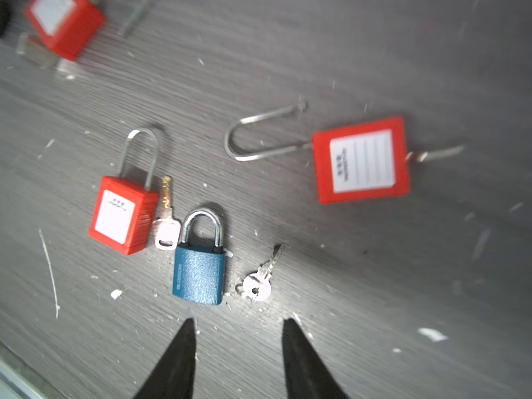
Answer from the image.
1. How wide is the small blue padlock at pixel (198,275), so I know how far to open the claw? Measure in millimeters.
36 mm
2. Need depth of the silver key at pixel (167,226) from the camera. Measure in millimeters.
175 mm
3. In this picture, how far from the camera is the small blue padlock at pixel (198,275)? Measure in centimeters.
15.6 cm
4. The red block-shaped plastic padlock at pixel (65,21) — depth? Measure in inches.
6.5 in
